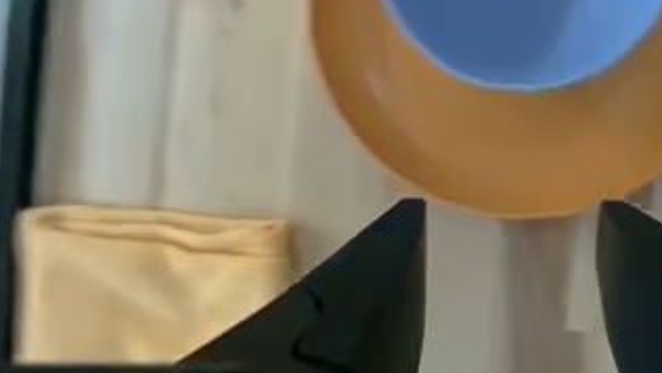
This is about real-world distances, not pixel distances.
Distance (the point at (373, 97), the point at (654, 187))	177 mm.
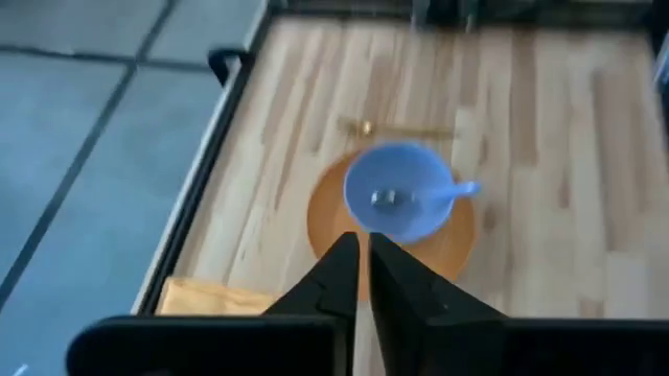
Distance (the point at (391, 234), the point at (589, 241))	291 mm.
